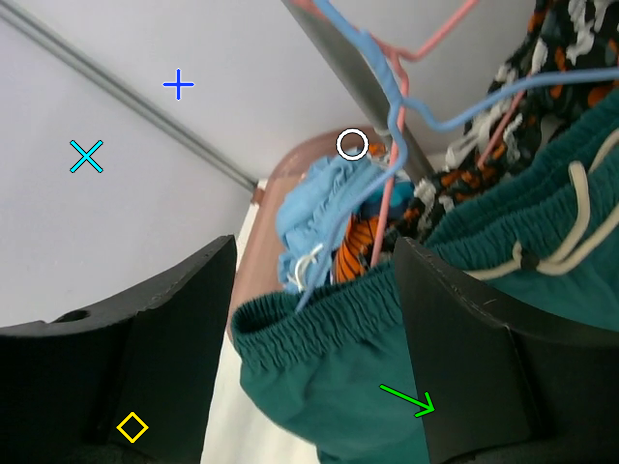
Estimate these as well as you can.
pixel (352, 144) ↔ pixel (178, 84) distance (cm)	30.3
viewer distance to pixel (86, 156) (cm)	70.9
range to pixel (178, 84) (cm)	61.5
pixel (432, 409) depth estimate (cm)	10.4
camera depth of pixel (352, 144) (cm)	63.6
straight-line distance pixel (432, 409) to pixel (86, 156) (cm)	78.4
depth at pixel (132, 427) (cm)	7.2
